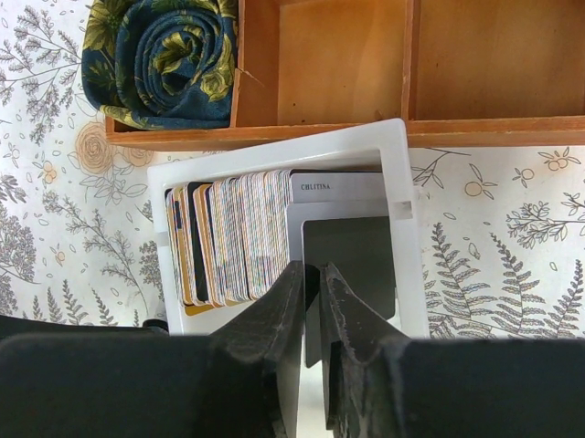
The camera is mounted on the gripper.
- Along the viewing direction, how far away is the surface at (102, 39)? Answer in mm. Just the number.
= 219
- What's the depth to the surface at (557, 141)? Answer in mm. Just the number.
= 180
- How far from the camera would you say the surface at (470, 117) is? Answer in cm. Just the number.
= 20.5
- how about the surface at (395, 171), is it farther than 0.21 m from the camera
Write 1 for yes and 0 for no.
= 0
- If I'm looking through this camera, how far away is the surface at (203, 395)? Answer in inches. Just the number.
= 1.5
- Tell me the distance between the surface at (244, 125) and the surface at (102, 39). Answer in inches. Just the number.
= 3.6
